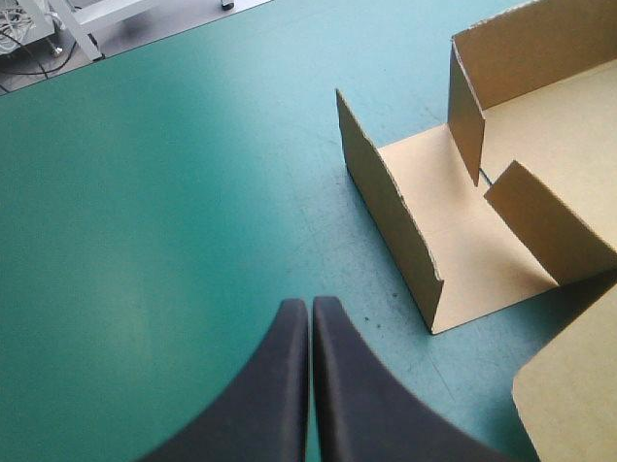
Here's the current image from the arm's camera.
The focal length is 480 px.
| the spot at 129,44 camera range | 1.48 metres. |
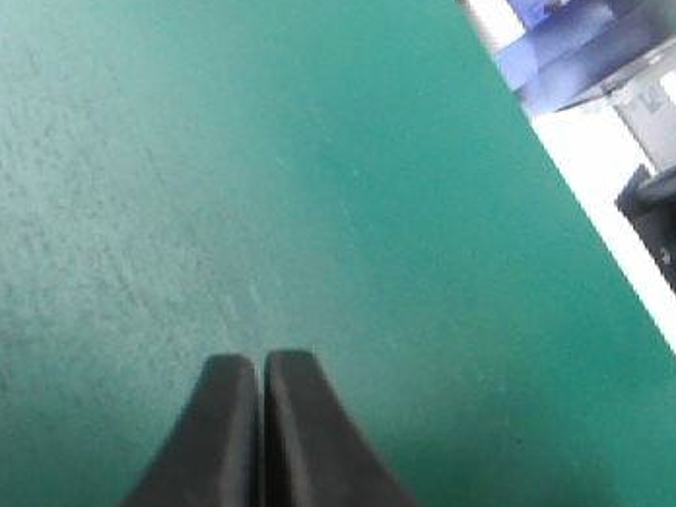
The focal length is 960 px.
| the spot at 249,237 camera range | 0.47 metres. |
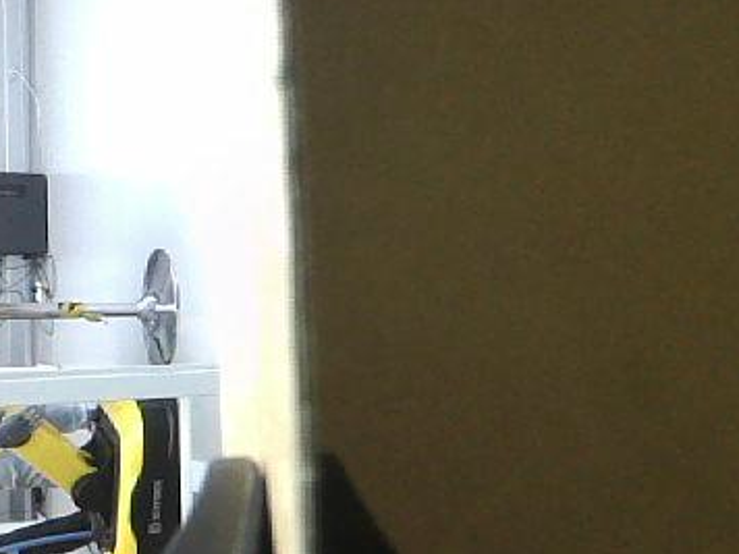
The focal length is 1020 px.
| the spot at 140,432 camera range | 3.63 metres. |
